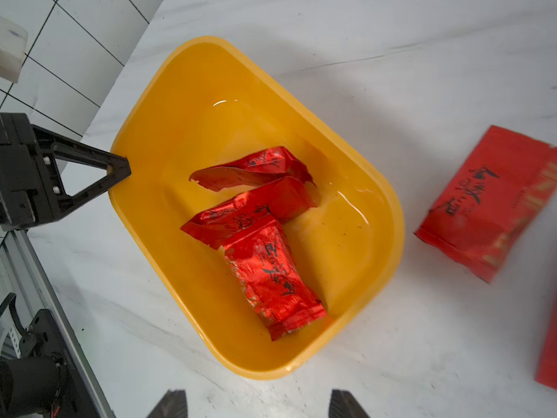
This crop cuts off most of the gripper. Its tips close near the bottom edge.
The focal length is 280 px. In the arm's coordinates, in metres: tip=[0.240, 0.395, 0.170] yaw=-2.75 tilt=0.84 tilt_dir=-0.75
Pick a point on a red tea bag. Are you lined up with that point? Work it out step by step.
Red tea bag: pixel (510, 175)
Going straight down, the gripper lands at: (339, 365)
Error right in the image: about 0.128 m
Error up in the image: about 0.124 m
Image right, in the arm's axes = (cos(yaw), sin(yaw)) = (cos(-2.75), sin(-2.75)) = (-0.924, -0.382)
Image up, in the arm's axes = (-sin(yaw), cos(yaw)) = (0.382, -0.924)
Move = error right * image right + error up * image up = 0.128 * (-0.924, -0.382) + 0.124 * (0.382, -0.924) = (-0.071, -0.163) m
New position = tip + move = (0.240, 0.395) + (-0.071, -0.163) = (0.169, 0.232) m
Distance to move = sqrt((-0.071)^2 + (-0.163)^2) = 0.178 m
Lined up (within 0.02 m)? 0.178 >= 0.02, so no
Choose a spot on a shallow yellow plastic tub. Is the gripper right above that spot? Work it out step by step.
Shallow yellow plastic tub: pixel (211, 112)
Going straight down, the gripper lands at: (339, 365)
Error right in the image: about -0.111 m
Error up in the image: about 0.234 m
Image right, in the arm's axes = (cos(yaw), sin(yaw)) = (cos(-2.75), sin(-2.75)) = (-0.924, -0.382)
Image up, in the arm's axes = (-sin(yaw), cos(yaw)) = (0.382, -0.924)
Move = error right * image right + error up * image up = -0.111 * (-0.924, -0.382) + 0.234 * (0.382, -0.924) = (0.192, -0.174) m
New position = tip + move = (0.240, 0.395) + (0.192, -0.174) = (0.432, 0.221) m
Distance to move = sqrt(0.192^2 + (-0.174)^2) = 0.259 m
Lined up (within 0.02 m)? 0.259 >= 0.02, so no
